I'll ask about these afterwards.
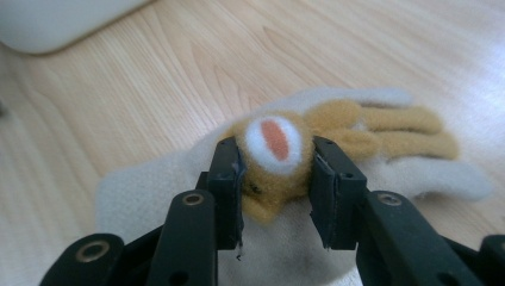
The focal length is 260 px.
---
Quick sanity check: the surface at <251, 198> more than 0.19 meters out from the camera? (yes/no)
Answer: no
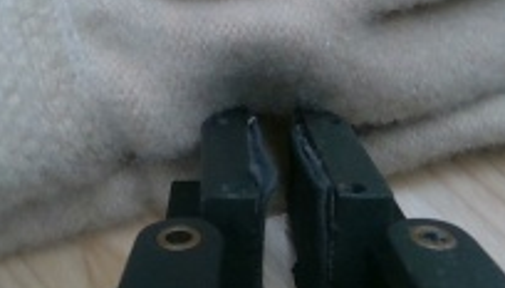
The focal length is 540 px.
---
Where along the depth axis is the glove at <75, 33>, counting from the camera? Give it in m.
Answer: 0.104
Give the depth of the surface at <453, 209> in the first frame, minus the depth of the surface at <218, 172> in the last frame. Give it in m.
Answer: 0.050
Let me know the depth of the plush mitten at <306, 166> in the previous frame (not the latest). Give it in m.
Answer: 0.094
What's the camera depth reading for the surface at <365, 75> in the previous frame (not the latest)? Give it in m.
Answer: 0.179
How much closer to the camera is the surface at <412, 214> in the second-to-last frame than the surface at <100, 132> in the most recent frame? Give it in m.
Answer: 0.039
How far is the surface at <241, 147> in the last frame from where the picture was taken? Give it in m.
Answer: 0.086
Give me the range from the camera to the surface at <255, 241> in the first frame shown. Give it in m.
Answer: 0.110
